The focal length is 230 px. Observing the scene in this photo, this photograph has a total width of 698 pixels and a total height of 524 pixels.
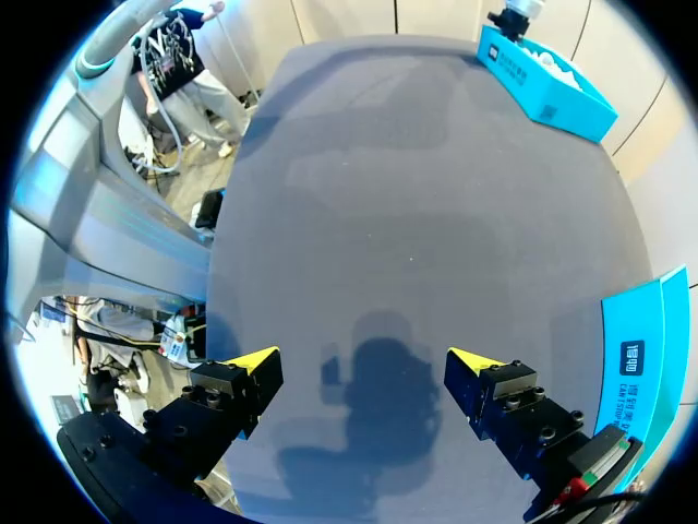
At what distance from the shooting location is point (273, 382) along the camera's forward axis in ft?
0.31

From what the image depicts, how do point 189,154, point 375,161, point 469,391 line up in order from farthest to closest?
point 189,154, point 375,161, point 469,391

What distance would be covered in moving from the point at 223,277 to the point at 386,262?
0.24 m

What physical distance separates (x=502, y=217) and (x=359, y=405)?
0.32m

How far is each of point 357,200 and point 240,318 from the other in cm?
23.2

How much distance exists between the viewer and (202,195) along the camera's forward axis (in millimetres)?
1357

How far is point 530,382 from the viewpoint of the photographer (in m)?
0.06

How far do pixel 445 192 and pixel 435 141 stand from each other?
4.26 inches

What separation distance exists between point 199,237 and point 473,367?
80.6cm

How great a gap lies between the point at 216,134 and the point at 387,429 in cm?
200.8

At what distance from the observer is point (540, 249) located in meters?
0.27

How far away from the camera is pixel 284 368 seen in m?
0.26

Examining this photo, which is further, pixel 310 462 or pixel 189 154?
pixel 189 154

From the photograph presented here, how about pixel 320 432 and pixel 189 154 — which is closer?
pixel 320 432

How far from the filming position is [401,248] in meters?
0.29

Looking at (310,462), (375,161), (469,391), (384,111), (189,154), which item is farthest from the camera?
(189,154)

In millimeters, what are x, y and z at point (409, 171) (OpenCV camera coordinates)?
(67, -143, 316)

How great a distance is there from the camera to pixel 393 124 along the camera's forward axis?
0.35m

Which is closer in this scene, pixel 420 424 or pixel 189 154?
pixel 420 424

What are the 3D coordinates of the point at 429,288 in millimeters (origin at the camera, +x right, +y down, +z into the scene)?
(78, 24, 269)

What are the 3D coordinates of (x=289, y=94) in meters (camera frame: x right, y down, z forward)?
(-0.182, -0.421, 0.416)

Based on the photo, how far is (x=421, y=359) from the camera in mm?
248

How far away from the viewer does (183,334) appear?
708 mm
